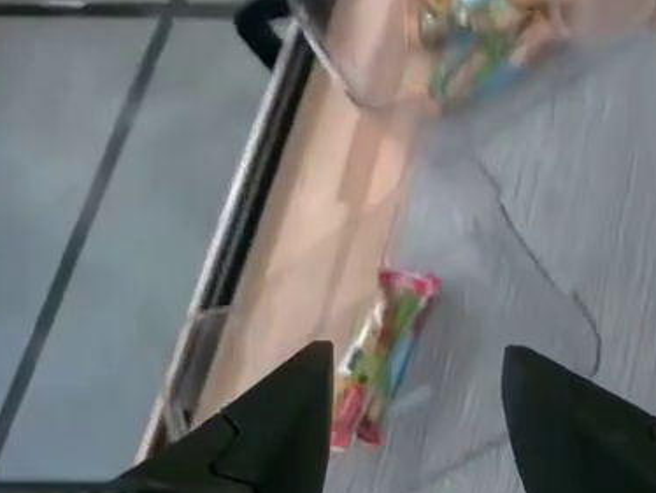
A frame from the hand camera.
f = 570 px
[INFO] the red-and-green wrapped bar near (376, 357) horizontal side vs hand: left
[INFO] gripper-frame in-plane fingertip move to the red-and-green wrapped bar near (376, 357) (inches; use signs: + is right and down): [-0.4, 5.2]
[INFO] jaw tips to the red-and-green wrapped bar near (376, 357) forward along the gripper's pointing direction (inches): 10.1
